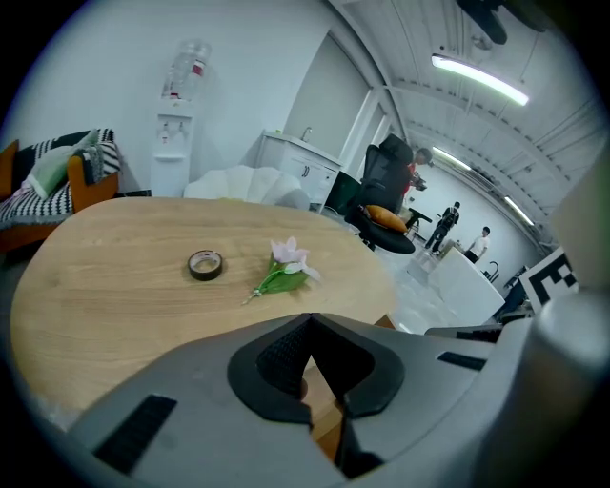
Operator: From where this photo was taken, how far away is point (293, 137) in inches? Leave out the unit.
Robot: 42
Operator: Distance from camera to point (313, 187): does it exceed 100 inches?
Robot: no
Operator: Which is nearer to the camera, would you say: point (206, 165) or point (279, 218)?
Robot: point (279, 218)
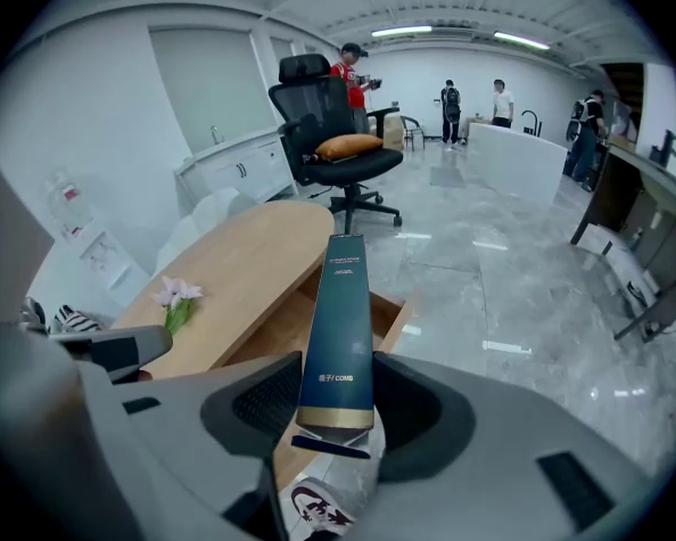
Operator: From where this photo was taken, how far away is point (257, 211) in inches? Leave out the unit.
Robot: 20
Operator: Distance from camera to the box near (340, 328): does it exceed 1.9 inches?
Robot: yes
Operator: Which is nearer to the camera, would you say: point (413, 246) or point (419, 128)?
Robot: point (413, 246)
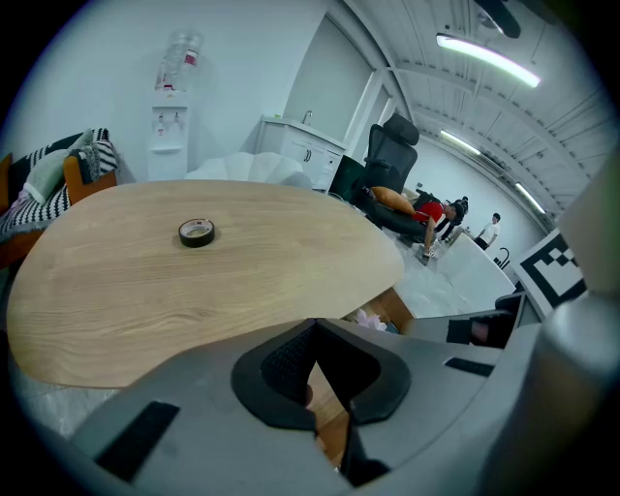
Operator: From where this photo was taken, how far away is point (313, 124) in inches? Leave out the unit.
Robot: 66
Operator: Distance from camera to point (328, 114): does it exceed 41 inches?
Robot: yes
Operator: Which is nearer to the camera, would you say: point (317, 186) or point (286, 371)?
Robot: point (286, 371)
